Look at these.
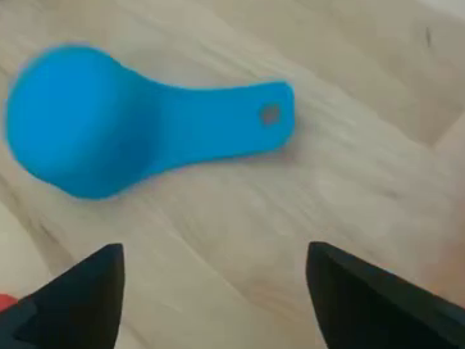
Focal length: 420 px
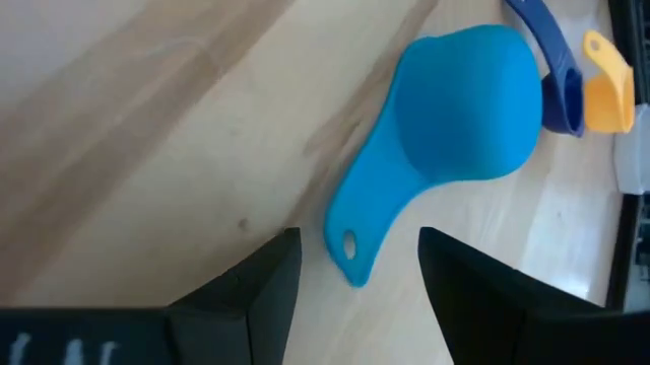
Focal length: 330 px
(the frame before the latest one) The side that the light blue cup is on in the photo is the left.
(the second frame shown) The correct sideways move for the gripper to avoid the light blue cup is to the left.
